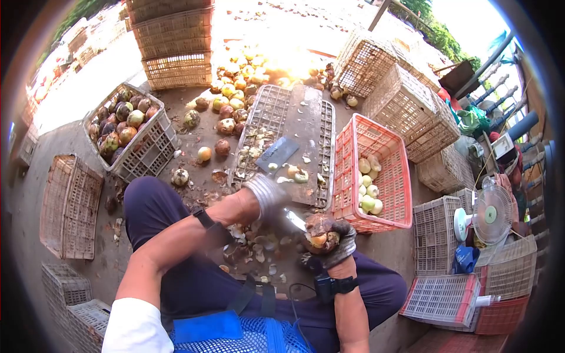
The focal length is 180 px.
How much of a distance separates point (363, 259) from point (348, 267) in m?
0.165

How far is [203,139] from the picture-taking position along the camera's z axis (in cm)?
82.2

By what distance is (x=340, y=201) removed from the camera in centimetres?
72.7

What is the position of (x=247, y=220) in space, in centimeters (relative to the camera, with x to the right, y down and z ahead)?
(-14.0, 14.0, 72.7)

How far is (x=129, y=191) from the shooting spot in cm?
26.8

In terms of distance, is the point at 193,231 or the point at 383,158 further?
the point at 383,158

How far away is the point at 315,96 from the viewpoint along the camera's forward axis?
68.9 cm

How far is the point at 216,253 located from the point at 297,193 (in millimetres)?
437

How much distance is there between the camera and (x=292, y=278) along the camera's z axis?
71.6 centimetres

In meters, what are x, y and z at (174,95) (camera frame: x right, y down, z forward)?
(-0.670, -0.570, 0.883)

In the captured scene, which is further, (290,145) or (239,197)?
(290,145)

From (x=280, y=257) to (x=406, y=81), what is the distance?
3.638 feet

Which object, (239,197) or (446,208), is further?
(446,208)

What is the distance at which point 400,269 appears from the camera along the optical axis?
849mm

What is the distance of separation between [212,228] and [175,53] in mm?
975

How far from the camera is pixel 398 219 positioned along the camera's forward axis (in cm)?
72.3

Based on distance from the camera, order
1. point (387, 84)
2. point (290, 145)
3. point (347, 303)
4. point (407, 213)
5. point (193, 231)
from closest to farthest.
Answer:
1. point (193, 231)
2. point (347, 303)
3. point (290, 145)
4. point (407, 213)
5. point (387, 84)

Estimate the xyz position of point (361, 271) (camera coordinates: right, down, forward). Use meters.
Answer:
(0.210, 0.226, 0.407)

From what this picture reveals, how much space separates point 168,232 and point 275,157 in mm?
388

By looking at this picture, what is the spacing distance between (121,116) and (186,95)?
520 millimetres

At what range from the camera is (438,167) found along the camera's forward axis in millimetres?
929

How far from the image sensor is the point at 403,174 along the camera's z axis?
756 millimetres

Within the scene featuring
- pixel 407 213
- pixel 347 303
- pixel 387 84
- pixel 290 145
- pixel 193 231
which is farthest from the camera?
pixel 387 84
